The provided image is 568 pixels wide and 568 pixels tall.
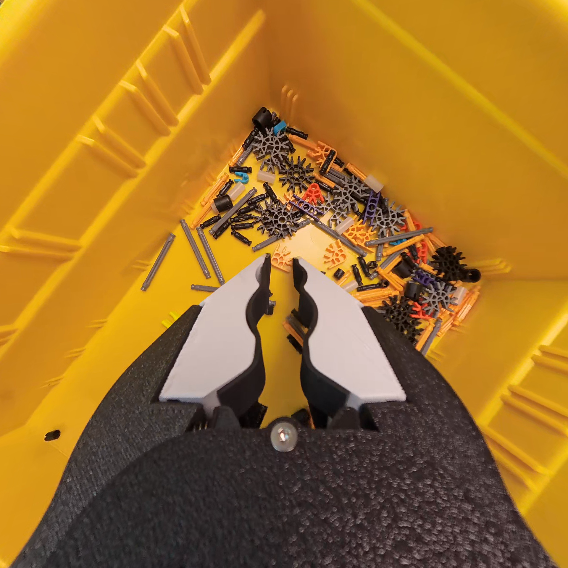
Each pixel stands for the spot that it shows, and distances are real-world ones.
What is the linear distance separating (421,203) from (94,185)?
16.3cm

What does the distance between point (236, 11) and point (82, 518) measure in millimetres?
162

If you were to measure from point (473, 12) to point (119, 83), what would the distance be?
0.110m

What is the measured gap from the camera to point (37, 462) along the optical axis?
146 millimetres

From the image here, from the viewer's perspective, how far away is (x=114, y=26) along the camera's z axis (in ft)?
0.230

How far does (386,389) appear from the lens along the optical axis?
0.066m

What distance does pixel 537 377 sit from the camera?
0.105 meters

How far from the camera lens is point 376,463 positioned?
1.88 inches

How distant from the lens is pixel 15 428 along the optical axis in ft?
0.496

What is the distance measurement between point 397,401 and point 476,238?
121 mm

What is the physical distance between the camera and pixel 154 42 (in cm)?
8.0

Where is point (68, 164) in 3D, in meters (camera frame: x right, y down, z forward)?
(-0.076, -0.042, 0.084)

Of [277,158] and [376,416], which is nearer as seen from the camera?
[376,416]

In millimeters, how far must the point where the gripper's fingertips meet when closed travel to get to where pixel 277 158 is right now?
67

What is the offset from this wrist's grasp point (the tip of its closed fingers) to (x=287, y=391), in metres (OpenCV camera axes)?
(0.002, 0.086, 0.006)

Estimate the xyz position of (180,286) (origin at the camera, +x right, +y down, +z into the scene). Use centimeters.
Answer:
(-6.8, 0.2, 15.7)

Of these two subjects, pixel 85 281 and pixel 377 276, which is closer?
pixel 85 281

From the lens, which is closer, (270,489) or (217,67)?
(270,489)

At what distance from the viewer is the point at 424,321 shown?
0.521 ft

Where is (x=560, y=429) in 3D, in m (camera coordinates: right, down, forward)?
(0.103, 0.054, 0.089)

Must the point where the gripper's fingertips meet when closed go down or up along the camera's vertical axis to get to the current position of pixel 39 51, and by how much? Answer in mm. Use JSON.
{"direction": "up", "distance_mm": 46}

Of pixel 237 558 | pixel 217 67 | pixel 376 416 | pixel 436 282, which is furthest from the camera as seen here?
pixel 436 282

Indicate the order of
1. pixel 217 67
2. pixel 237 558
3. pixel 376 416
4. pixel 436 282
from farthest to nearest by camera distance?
pixel 436 282 → pixel 217 67 → pixel 376 416 → pixel 237 558

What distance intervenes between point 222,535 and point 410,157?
0.497 feet

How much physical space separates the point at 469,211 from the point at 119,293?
8.11 inches

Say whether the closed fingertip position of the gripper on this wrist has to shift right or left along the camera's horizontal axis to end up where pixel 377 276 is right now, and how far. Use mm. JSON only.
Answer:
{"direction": "right", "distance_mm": 62}

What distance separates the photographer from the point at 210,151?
13.6 cm
